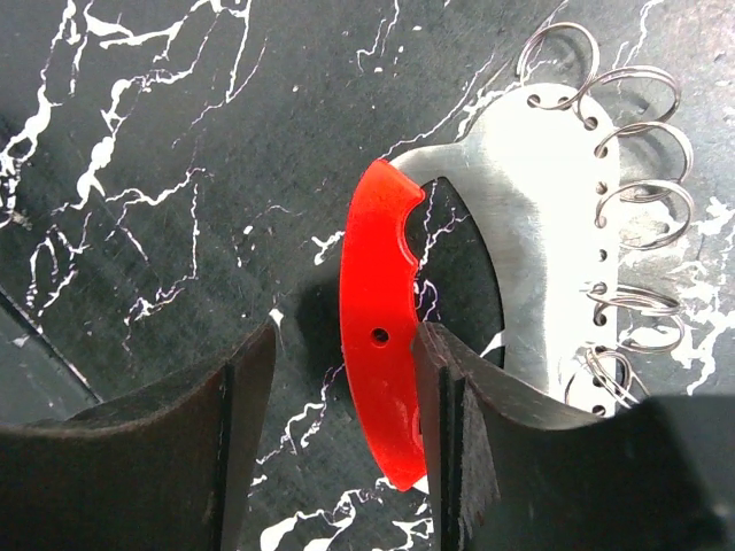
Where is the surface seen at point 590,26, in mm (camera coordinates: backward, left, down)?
(-126, -63, -71)

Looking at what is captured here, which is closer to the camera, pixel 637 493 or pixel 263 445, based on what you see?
pixel 637 493

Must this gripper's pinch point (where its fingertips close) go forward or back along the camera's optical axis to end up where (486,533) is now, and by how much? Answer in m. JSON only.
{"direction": "back", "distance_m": 0.072}

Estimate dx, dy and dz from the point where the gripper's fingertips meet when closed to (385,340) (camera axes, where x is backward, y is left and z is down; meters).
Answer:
(-0.010, -0.014, 0.005)

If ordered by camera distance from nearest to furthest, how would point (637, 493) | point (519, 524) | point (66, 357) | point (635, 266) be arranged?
point (637, 493), point (519, 524), point (635, 266), point (66, 357)

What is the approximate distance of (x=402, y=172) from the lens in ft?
0.48

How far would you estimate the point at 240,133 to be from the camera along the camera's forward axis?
0.529 feet

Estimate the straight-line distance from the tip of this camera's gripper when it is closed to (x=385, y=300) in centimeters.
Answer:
1.7

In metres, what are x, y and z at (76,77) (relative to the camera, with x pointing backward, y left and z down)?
(-0.176, 0.115, -0.080)

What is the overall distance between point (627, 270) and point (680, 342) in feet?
0.09

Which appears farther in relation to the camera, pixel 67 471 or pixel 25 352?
pixel 25 352

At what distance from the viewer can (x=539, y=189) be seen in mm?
136

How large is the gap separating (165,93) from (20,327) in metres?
0.14

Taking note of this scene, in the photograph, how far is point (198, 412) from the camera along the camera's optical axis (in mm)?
77

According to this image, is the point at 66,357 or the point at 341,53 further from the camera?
the point at 66,357

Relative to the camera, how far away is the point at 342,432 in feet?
0.57

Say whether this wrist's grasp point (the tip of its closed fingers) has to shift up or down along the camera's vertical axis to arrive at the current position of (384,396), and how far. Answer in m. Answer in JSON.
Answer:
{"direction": "down", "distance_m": 0.025}

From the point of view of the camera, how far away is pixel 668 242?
13.1 cm

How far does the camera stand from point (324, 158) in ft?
0.51

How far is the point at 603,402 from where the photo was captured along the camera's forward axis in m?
0.14

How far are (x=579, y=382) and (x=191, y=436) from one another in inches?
4.77

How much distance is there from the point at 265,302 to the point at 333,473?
2.86 inches

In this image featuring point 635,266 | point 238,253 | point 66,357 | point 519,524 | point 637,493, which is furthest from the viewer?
point 66,357

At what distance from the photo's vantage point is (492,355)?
15.1cm

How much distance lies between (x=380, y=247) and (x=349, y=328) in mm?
32

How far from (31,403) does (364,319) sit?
0.18 metres

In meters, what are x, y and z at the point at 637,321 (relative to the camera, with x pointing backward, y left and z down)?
(-0.137, -0.083, 0.013)
